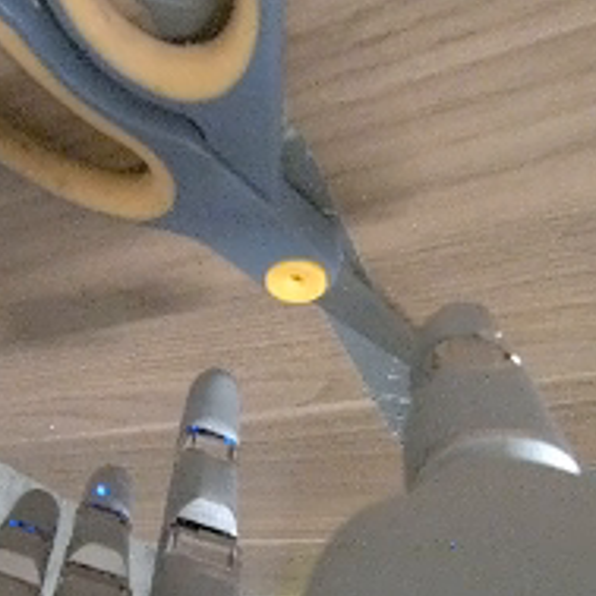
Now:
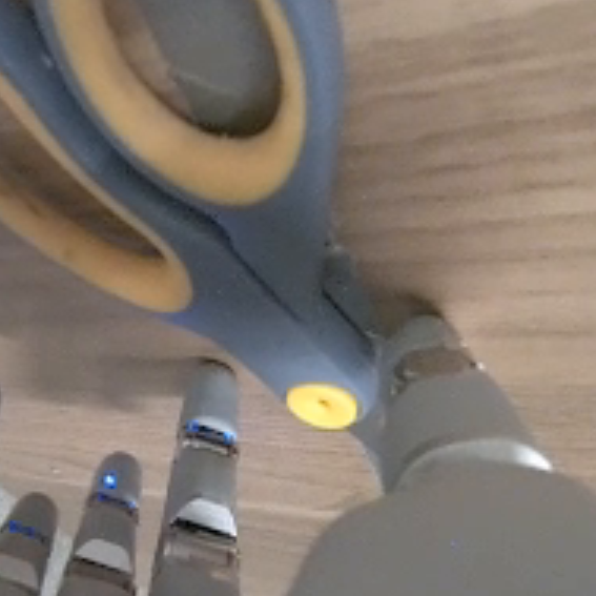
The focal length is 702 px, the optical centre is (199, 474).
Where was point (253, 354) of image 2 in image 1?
[232, 245]
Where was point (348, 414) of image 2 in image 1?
[318, 287]
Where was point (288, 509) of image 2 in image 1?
[271, 413]
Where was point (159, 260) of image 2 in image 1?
[142, 171]
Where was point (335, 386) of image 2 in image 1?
[306, 259]
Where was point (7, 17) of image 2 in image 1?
out of view
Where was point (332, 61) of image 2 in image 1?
out of view
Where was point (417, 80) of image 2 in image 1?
out of view
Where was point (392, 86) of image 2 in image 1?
out of view
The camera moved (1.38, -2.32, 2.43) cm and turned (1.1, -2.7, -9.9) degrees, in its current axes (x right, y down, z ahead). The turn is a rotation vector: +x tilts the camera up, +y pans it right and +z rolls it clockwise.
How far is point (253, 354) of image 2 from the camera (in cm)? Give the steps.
Same point in image 1: (232, 245)
Lens distortion: small, but non-square pixels can throw off triangulation
Depth by eye ≈ 15.4 cm
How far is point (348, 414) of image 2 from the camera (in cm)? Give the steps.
Same point in image 1: (318, 287)
Lens distortion: small, but non-square pixels can throw off triangulation
Depth by eye ≈ 16.1 cm
